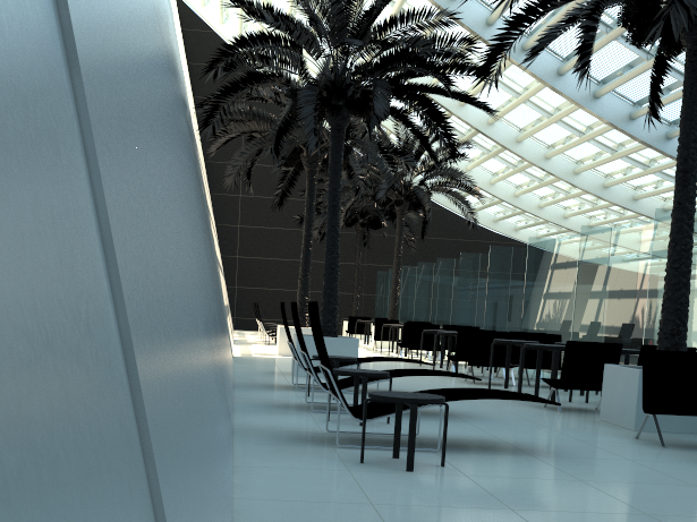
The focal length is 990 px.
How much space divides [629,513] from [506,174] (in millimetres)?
28085

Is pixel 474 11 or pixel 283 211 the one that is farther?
pixel 283 211

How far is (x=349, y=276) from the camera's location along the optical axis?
4121 cm

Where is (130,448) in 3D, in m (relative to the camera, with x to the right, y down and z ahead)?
(-0.38, 0.32, 1.68)

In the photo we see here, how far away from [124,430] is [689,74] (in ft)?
34.6

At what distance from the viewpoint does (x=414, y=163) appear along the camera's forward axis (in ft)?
75.9

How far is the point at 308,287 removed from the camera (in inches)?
872

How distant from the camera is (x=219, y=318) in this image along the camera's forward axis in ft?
38.0

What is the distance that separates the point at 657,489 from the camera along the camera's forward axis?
262 inches

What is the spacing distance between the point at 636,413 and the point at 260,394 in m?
4.44

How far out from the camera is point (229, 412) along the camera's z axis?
8393mm

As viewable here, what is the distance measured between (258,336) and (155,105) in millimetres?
27789

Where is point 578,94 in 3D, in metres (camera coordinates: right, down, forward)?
(5.09, -3.61, 23.08)

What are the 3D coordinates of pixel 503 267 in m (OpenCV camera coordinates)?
(3.37, 0.18, 21.91)

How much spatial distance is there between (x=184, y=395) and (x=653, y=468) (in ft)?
18.5

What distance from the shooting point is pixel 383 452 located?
7662 millimetres

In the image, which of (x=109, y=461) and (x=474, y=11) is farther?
(x=474, y=11)

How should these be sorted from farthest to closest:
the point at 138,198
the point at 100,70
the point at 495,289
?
the point at 495,289 → the point at 138,198 → the point at 100,70

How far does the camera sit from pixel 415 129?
1762 cm

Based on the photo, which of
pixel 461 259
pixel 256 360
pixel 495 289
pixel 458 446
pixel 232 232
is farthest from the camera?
pixel 232 232

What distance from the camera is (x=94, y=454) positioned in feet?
4.26

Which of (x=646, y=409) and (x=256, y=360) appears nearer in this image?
(x=646, y=409)

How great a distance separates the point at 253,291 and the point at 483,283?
17986 mm
